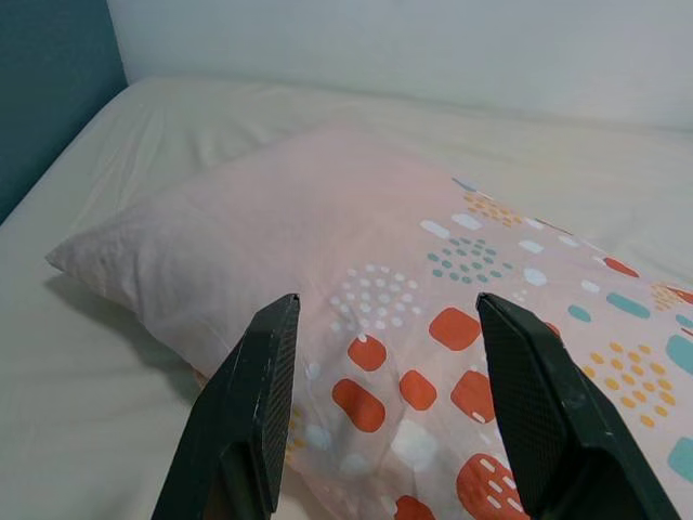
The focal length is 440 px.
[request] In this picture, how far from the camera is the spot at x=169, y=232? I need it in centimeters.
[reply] 37.2 cm
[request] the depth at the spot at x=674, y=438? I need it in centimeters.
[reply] 24.9 cm
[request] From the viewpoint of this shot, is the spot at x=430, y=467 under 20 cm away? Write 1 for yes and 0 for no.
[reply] 0
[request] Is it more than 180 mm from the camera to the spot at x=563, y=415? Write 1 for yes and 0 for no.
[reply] 0
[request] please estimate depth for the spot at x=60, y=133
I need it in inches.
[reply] 26.8 in
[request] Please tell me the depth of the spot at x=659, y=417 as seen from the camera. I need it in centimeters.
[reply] 25.6 cm
